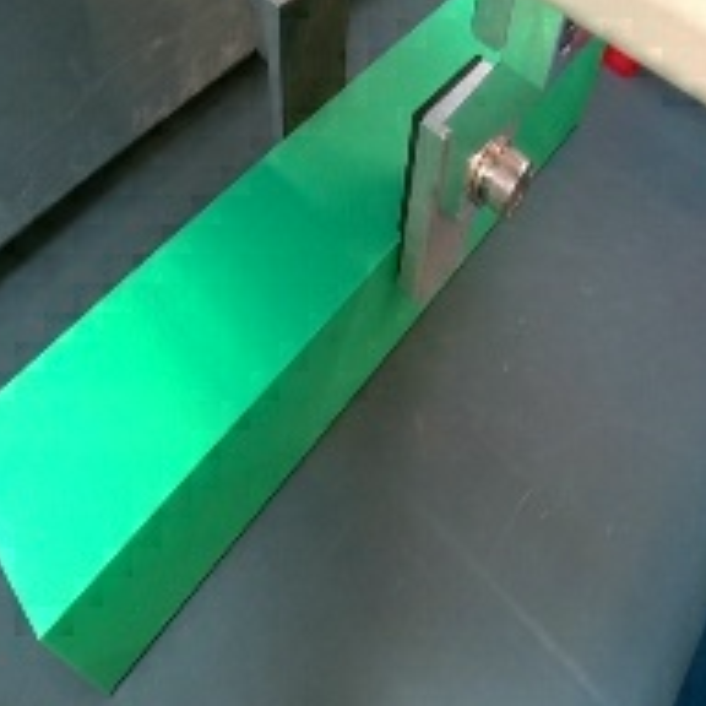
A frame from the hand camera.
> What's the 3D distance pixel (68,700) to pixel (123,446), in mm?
About 50 mm
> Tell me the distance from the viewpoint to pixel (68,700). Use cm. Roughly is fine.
About 12 cm
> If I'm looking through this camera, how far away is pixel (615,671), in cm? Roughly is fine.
About 13 cm
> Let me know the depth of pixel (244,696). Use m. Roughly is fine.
About 0.12 m
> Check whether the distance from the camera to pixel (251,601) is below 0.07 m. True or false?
False
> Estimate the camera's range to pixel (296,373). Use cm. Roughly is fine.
About 12 cm
